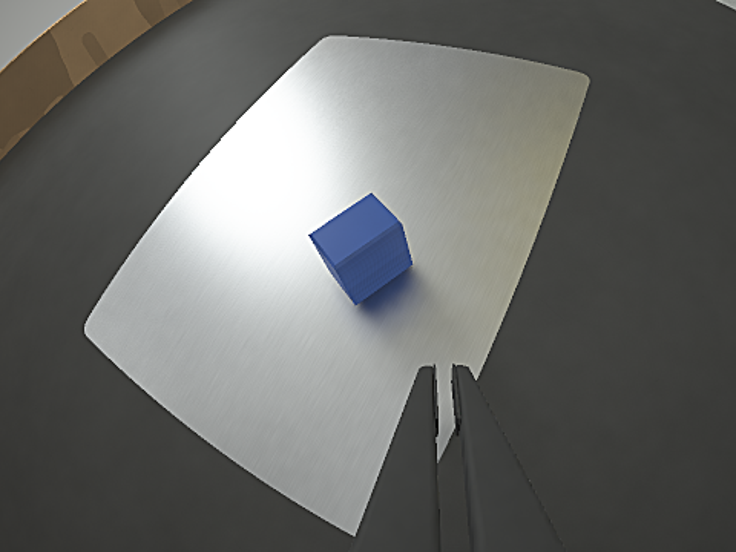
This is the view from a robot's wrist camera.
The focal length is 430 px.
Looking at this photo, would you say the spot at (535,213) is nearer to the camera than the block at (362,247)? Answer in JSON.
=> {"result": false}
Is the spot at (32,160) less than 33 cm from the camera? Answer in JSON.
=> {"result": false}
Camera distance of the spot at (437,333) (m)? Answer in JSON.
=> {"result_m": 0.216}
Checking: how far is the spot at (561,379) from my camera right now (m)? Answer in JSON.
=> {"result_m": 0.189}
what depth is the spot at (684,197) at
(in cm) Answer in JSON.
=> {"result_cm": 21.9}
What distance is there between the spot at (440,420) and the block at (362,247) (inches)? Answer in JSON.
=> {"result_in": 3.5}
